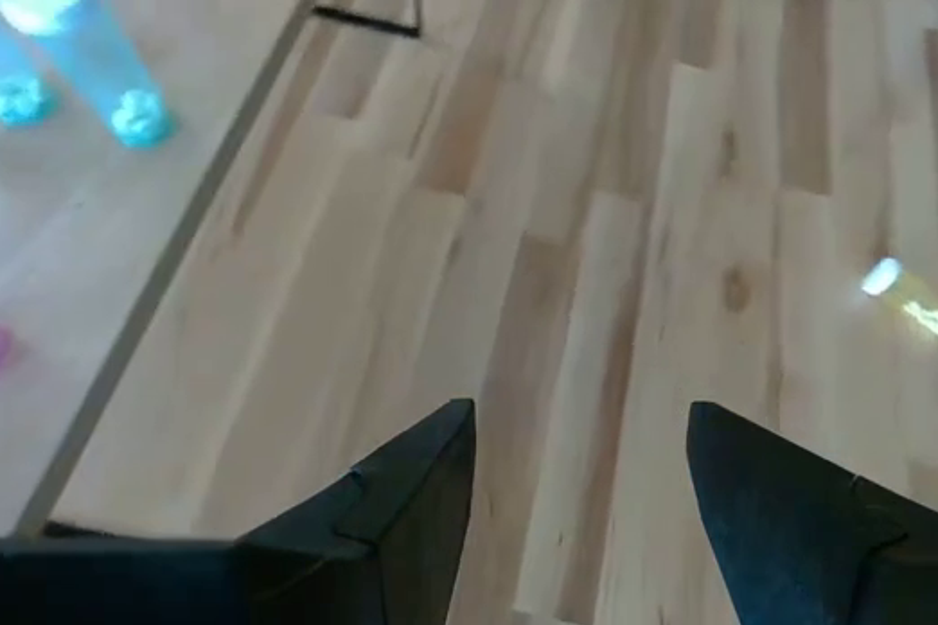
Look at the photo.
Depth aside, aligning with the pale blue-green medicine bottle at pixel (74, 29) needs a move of 16cm left and 8cm up.
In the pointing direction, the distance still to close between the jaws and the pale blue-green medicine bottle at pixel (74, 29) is 10cm.
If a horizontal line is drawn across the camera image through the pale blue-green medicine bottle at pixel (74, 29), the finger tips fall below it.
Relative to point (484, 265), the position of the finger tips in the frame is lower.
